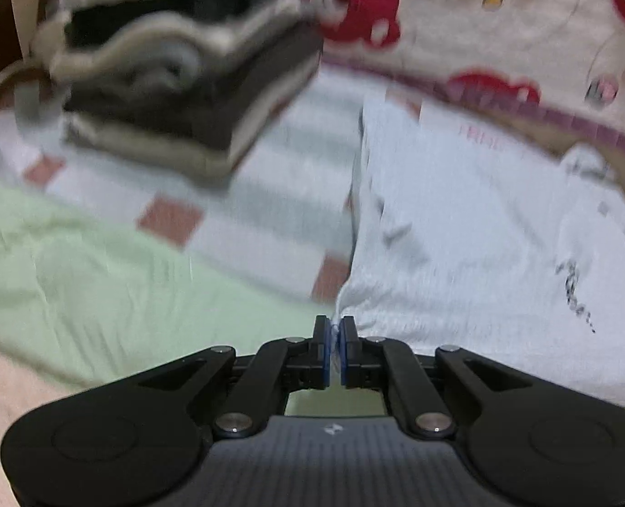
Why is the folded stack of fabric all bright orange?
It isn't orange; the stack is made up of dark, grey and cream fabrics.

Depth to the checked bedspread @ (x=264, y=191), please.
39.0 centimeters

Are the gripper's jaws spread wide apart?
No, they're nearly closed.

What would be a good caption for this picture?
A black robotic gripper reaches toward a pale garment on a bed, with a stack of folded fabric nearby.

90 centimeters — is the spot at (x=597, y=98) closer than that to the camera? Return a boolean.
True

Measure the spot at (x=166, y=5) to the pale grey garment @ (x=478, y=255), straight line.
44.4 centimeters

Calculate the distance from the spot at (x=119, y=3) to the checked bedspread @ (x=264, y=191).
28.8 centimeters

